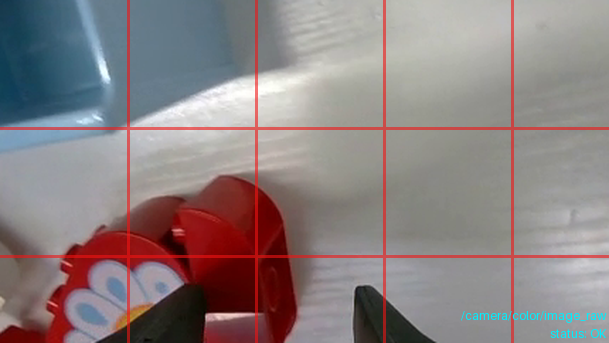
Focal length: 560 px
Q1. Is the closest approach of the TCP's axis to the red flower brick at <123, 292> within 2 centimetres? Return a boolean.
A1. False

